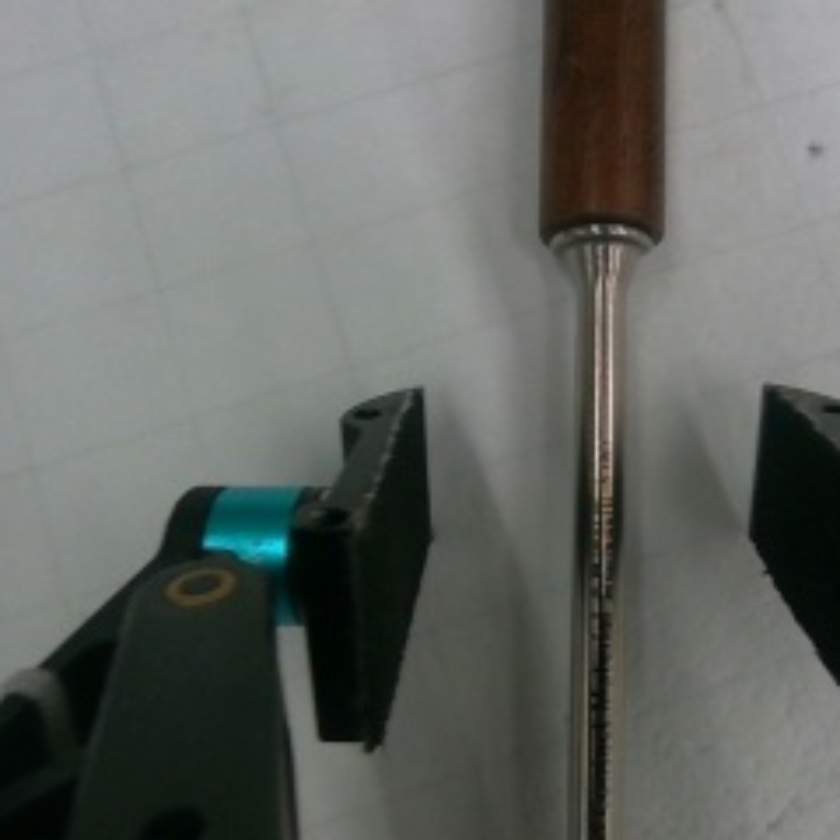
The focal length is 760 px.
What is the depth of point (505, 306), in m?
0.109
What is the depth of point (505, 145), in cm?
11.2
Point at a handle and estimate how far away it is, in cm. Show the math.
Position in the image: (593, 96)
Opposite edges: (544, 122), (663, 122)
Size in pixels = 663 - 544 = 119 px
Physical size ≈ 1.6 cm
Depth = focal length · physical size / size in pixels = 760 · 1.6 / 119 = 10.2 cm
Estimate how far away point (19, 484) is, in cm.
10.8
